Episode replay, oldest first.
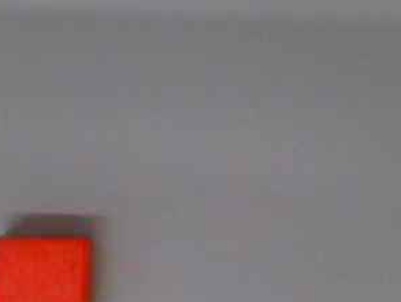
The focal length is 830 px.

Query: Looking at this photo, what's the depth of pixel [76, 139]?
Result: 432 millimeters
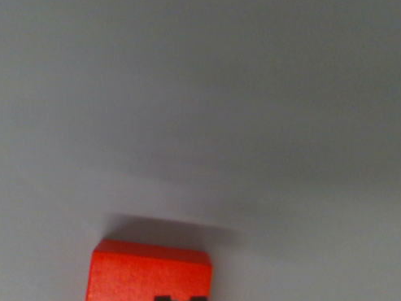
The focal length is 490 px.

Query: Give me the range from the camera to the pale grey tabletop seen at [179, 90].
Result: 199 millimeters
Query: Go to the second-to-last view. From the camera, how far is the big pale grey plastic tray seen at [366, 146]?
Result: 433 millimeters
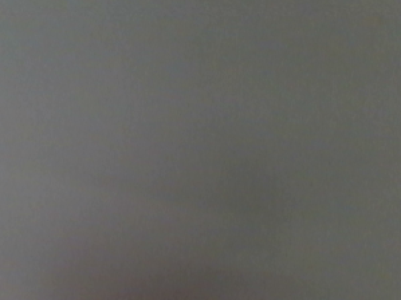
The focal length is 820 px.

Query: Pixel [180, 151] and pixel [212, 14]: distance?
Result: 28 millimeters
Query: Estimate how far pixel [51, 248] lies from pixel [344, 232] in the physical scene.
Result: 59 millimeters
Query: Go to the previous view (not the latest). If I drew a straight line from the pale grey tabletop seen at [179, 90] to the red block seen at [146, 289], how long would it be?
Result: 78 millimeters
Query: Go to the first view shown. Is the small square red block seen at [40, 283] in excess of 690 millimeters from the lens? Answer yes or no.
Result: No
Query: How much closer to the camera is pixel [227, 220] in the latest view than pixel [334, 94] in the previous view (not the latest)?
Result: 36 millimeters
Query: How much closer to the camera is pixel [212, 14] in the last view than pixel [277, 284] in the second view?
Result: 35 millimeters
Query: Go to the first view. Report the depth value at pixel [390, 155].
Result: 433 millimeters
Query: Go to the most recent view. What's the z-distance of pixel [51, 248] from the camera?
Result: 162 millimeters
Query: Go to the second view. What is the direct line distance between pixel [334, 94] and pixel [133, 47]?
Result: 83 millimeters
